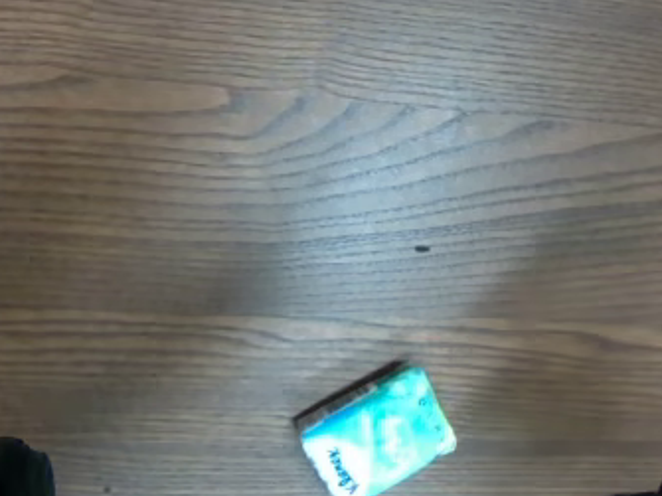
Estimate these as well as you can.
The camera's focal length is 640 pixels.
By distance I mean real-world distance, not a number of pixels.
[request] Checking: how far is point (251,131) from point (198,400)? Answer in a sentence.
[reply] Point (251,131) and point (198,400) are 150 mm apart.
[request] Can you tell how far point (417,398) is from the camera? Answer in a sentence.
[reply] Point (417,398) has a depth from the camera of 342 mm.
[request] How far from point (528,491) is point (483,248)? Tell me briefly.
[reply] Straight-line distance, point (483,248) to point (528,491): 152 mm.
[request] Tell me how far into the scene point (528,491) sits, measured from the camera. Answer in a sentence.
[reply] The scene depth at point (528,491) is 386 mm.
